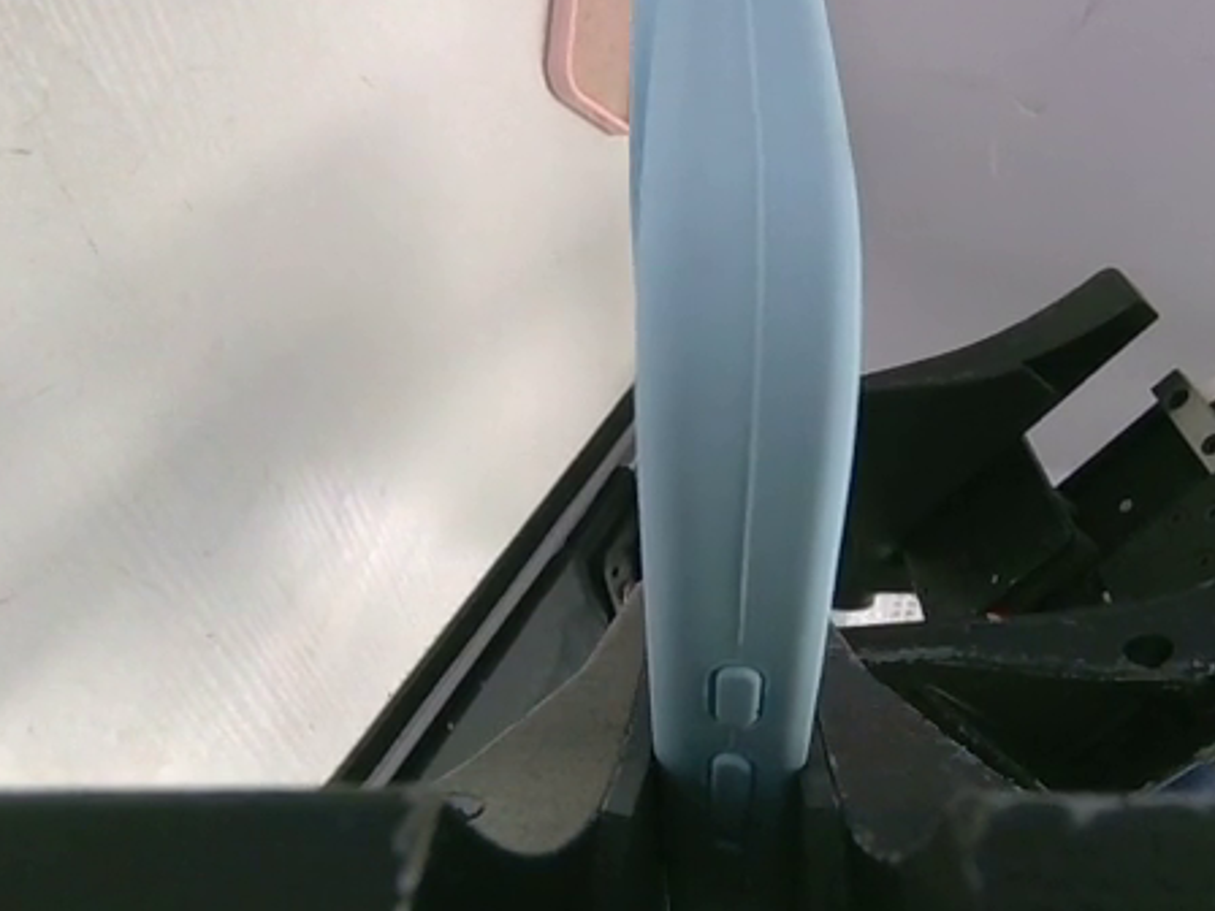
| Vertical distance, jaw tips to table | 20.9cm |
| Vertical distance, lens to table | 26.1cm |
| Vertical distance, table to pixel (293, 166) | 0.0cm |
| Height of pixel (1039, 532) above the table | 23.7cm |
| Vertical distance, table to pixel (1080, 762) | 25.5cm |
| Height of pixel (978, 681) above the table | 23.4cm |
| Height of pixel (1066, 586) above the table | 24.5cm |
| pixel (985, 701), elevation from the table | 23.5cm |
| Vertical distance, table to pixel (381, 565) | 0.0cm |
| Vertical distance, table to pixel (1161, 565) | 26.8cm |
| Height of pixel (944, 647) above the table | 22.7cm |
